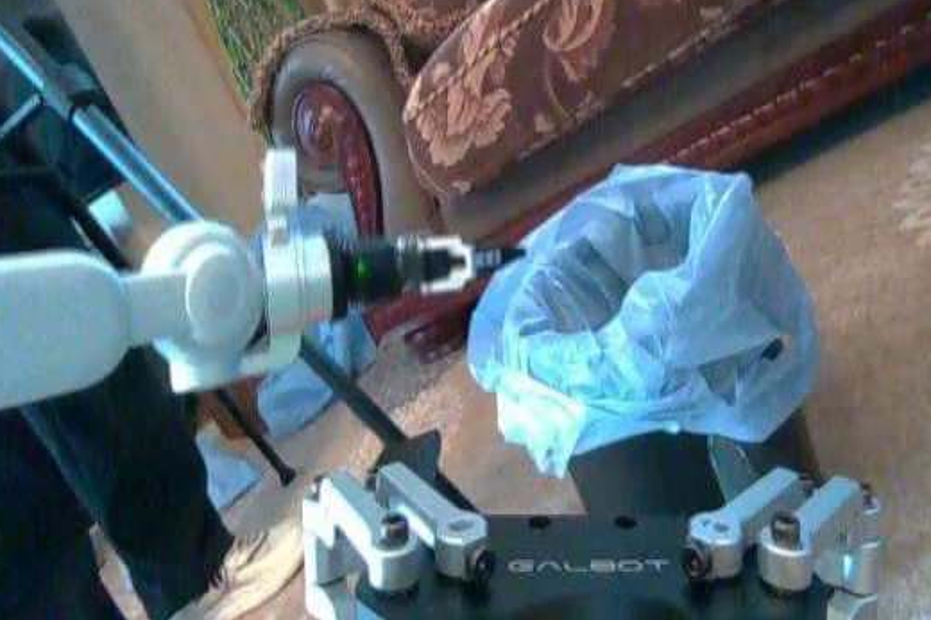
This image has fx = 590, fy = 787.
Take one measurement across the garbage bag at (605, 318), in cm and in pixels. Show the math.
Real span ≈ 31.6 cm
Edge pixels: (469, 342), (803, 284)
Span in pixels = √((803 − 469)² + (342 − 284)²) = 339 px
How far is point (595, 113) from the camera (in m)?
1.044
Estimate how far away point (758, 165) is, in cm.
119.3
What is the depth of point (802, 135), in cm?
118.6
